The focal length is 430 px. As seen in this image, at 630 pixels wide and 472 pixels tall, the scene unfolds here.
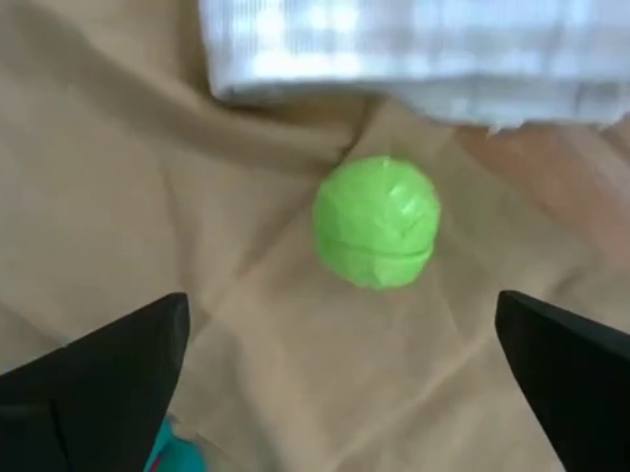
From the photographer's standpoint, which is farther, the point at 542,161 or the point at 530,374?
the point at 542,161

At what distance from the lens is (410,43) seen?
0.15 metres

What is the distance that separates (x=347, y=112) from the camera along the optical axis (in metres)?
0.17

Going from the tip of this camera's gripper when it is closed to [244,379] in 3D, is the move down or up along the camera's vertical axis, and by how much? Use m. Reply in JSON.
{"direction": "down", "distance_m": 0.060}

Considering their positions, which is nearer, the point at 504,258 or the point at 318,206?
the point at 318,206

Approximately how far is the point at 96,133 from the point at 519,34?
183mm

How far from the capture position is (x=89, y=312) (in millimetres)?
242

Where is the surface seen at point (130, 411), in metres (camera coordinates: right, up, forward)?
(-0.034, -0.033, 0.078)

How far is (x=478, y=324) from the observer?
201 mm

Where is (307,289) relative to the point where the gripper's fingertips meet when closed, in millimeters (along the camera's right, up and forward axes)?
(-12, -8, 100)

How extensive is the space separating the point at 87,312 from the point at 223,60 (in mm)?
171

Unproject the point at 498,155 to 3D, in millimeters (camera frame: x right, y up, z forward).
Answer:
(74, 33, 174)

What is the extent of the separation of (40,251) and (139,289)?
0.06 metres

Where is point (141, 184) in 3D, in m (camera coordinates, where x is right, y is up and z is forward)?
(-0.085, 0.025, 0.207)

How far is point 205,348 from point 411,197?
144 millimetres

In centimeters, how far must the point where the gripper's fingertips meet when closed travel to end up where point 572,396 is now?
5.1

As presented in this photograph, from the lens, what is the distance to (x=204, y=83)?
17.5 cm

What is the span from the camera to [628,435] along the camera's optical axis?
0.227 feet

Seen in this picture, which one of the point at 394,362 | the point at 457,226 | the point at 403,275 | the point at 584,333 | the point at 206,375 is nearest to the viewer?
the point at 584,333

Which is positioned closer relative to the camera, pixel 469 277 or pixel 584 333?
pixel 584 333

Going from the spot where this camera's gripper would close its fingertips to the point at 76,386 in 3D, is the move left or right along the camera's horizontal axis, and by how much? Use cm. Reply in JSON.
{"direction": "left", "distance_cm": 4.4}

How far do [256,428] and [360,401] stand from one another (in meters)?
0.06

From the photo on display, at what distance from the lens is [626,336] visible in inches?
3.11

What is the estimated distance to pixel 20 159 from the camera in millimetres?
215

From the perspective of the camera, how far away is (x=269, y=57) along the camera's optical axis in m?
0.15

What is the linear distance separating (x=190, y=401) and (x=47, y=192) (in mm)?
142

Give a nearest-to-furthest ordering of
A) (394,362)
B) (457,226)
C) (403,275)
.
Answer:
1. (403,275)
2. (457,226)
3. (394,362)
